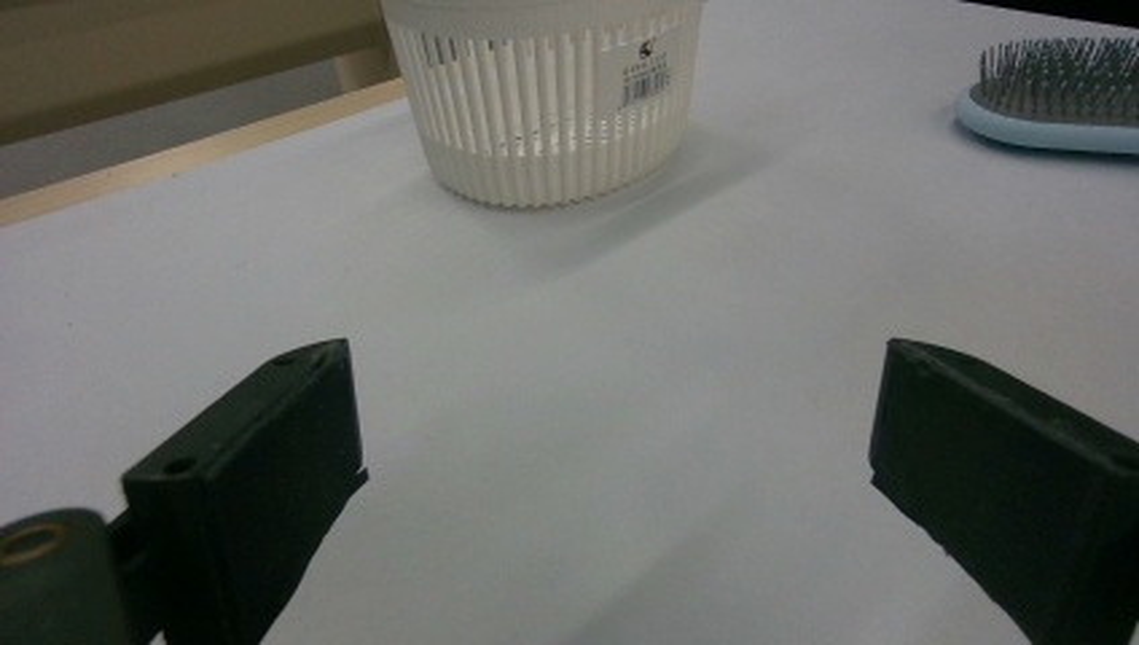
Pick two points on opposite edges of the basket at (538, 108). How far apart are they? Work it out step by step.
Physical size ≈ 14.2 cm
Edges: (409, 103), (689, 103)
Apparent size = 689 - 409 = 280 px
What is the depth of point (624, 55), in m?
0.249
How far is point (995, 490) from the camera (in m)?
0.071
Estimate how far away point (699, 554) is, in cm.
16.5
